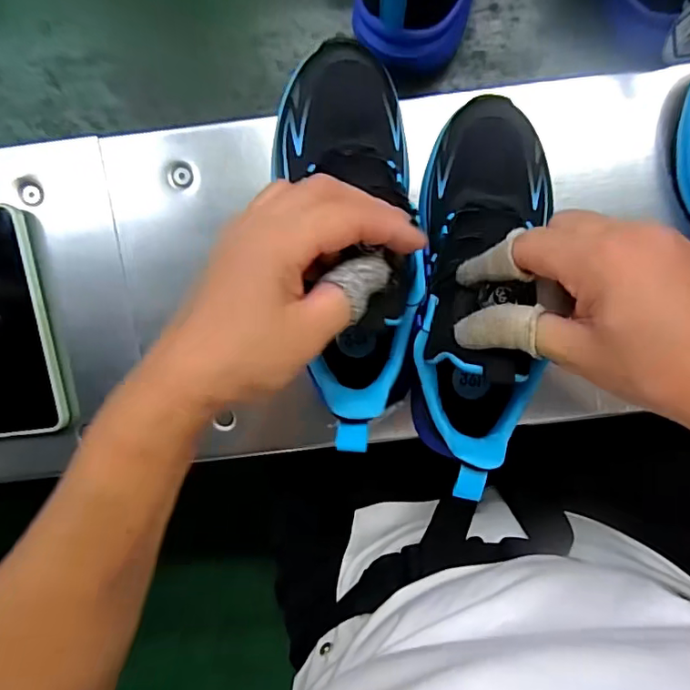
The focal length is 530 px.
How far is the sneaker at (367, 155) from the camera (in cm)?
32.4
